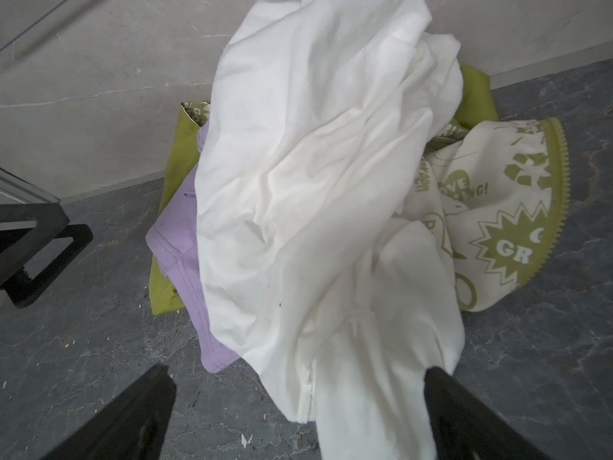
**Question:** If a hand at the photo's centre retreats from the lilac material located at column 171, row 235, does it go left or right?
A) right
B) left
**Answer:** A

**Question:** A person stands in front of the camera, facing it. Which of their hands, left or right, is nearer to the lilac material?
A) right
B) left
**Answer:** A

